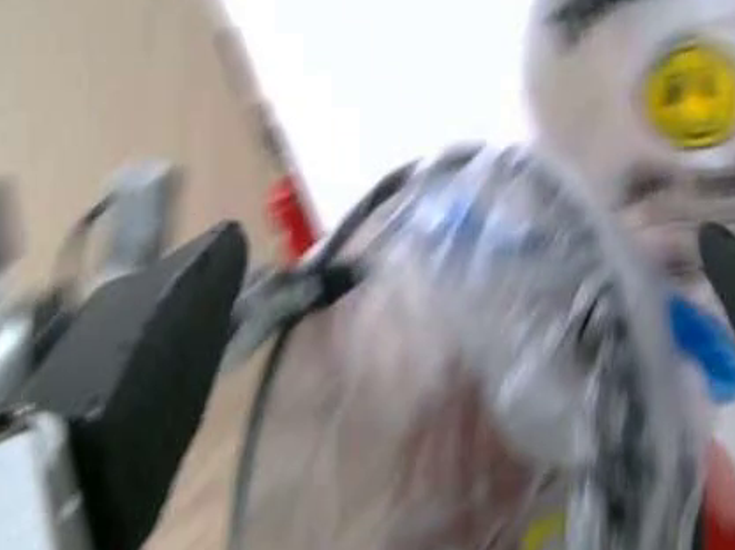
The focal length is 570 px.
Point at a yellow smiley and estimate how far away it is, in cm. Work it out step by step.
Location: (695, 94)
Edge pixels: (660, 60), (732, 133)
Size in pixels = sqrt((732 - 660)^2 + (133 - 60)^2) = 103 px
True size: about 7.5 cm
Distance from the camera = focal length * true size / size in pixels = 570 * 7.5 / 103 = 41.5 cm
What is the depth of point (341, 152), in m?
0.97
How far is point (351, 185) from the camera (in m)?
0.98
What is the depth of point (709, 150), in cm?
43.1
